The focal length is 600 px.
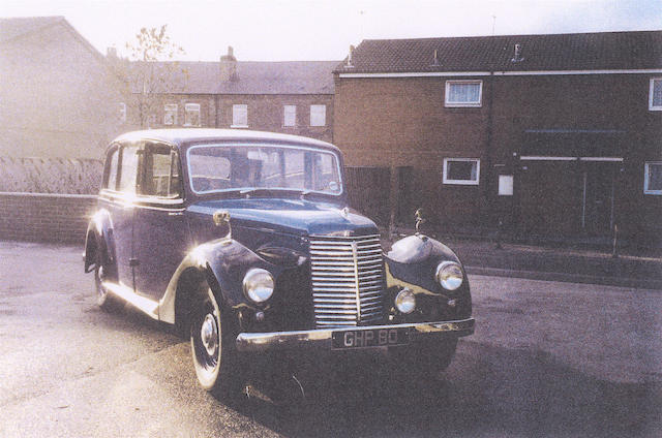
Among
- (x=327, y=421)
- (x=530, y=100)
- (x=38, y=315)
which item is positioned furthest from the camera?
(x=530, y=100)

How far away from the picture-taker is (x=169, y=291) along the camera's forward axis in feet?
16.2

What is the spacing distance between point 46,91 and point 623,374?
3378 centimetres

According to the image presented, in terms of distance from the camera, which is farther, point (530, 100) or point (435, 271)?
point (530, 100)

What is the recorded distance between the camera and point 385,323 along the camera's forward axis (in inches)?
178

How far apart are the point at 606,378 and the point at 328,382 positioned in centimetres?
235

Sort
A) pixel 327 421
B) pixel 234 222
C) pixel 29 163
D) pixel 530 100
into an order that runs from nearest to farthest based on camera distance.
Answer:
pixel 327 421
pixel 234 222
pixel 29 163
pixel 530 100

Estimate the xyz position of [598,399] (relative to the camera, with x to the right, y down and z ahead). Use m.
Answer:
(2.02, 1.36, 4.52)

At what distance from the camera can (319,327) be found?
13.9ft

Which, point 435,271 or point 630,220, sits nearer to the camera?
point 435,271

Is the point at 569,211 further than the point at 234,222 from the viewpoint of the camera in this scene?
Yes

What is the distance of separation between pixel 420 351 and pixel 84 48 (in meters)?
35.9

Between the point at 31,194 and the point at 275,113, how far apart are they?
2777 centimetres

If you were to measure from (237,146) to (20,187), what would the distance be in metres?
13.7

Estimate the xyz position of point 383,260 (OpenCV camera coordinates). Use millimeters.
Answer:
(408, 327, 4680)

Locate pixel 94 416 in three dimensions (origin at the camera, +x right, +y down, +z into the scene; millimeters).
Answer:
(-1553, 1302, 3938)

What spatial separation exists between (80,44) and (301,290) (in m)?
35.8

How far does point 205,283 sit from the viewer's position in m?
4.60

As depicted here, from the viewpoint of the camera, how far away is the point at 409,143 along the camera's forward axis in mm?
24859

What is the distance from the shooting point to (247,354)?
161 inches

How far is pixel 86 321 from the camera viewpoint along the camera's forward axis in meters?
6.60

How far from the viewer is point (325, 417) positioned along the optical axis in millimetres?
4035

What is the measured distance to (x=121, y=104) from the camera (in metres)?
42.3
